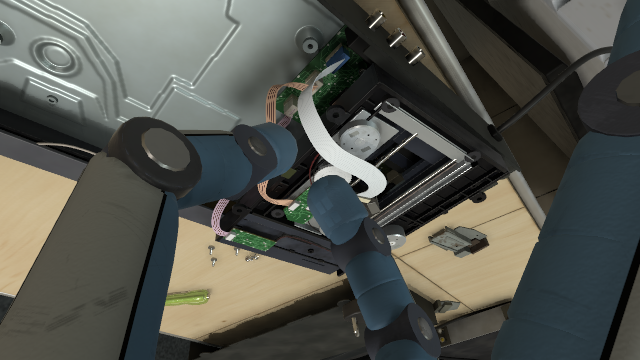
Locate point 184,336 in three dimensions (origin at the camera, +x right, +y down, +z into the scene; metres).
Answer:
(-0.227, 0.262, 0.629)

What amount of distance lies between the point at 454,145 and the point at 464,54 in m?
1.20

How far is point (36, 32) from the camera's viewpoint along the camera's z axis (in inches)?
8.50

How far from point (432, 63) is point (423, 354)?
8.03 inches

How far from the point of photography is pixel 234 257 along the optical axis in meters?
0.44

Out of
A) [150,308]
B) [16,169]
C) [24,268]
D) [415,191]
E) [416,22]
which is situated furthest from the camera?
[24,268]

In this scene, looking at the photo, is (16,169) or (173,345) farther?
(173,345)

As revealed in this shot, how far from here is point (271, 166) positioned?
0.348ft

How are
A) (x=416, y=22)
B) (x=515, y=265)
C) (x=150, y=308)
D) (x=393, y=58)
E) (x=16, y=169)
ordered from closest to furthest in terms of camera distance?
(x=150, y=308) → (x=393, y=58) → (x=416, y=22) → (x=16, y=169) → (x=515, y=265)

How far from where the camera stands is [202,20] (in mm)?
220

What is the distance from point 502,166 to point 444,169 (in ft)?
0.13

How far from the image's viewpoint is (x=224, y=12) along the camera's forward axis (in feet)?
0.71

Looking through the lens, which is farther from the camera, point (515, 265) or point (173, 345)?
point (173, 345)

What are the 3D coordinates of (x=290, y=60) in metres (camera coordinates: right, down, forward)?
(-0.019, -0.077, 0.243)

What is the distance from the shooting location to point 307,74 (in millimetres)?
245

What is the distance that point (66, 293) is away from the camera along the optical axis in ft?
0.16

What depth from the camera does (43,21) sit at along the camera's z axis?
0.691 feet

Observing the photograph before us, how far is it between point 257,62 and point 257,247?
148mm

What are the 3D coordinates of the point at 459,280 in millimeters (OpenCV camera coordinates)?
(200, 144, 540)

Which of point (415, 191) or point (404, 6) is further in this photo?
point (415, 191)

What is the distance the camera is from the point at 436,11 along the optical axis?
116.7 cm

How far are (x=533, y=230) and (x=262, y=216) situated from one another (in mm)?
341

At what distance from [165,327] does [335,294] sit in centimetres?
27.8
